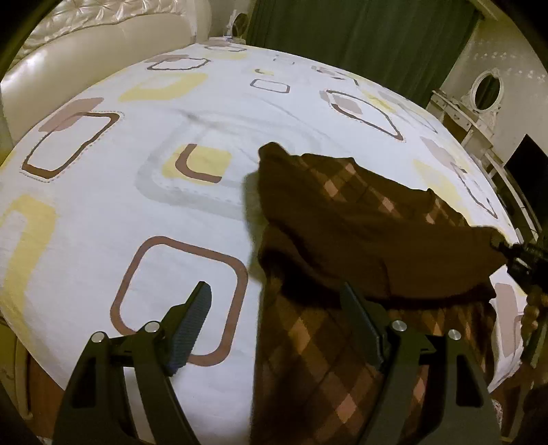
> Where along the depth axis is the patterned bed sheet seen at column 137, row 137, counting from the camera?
25.5 cm or so.
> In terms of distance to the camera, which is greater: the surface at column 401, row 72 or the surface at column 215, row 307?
The surface at column 401, row 72, it's more distant.
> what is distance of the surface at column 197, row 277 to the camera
About 16.3 cm.
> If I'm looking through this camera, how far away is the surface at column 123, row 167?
21.5 cm or so.
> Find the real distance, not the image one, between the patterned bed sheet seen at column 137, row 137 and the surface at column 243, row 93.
About 26.0 cm.
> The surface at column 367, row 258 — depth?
19.3 cm, roughly.
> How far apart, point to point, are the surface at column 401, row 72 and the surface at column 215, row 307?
304.1 cm
